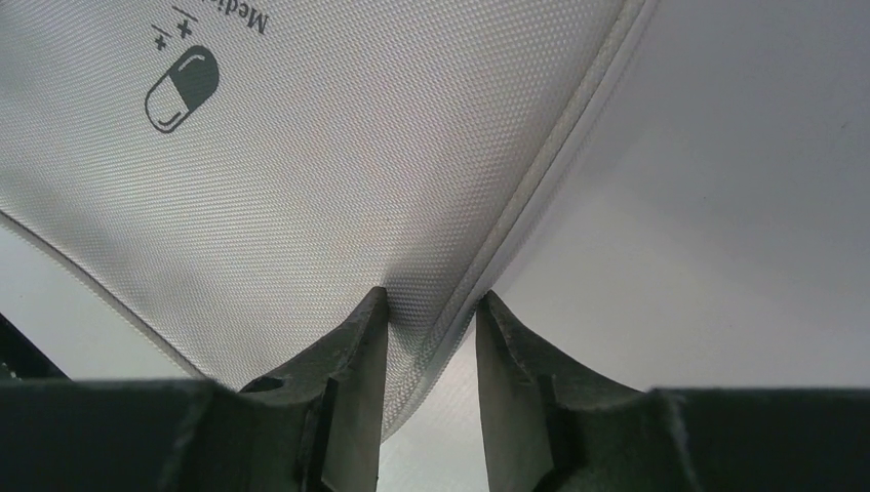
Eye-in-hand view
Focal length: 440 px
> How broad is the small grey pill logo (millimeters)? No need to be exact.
18 millimetres
